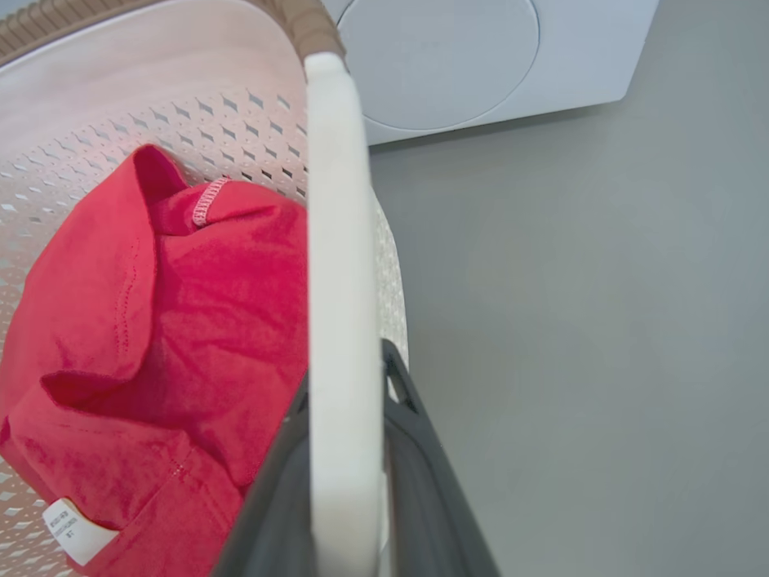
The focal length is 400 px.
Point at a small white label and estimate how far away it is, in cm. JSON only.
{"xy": [82, 537], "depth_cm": 16.1}
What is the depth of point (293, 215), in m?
0.182
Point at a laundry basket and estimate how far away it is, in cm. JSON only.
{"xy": [111, 69], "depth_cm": 14.7}
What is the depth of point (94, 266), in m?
0.183
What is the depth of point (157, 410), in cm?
17.3
